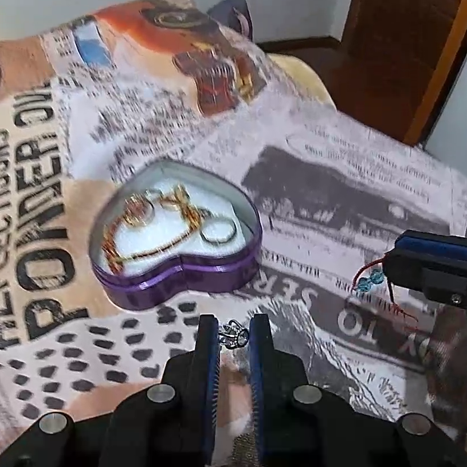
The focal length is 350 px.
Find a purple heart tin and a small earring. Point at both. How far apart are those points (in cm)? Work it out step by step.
Purple heart tin: pixel (179, 235), depth: about 20.4 cm
Small earring: pixel (234, 336), depth: about 18.7 cm
Difference in the image plane: about 6.3 cm
Depth difference = 20.4 - 18.7 = 1.7 cm
Total distance = sqrt(difference in the image plane^2 + depth difference^2) = sqrt(6.3^2 + 1.7^2) = 6.5 cm
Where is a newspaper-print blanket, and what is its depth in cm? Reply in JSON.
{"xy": [350, 189], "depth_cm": 26.3}
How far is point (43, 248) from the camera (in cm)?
20.3
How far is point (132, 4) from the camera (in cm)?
60.1
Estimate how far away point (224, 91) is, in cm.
39.1
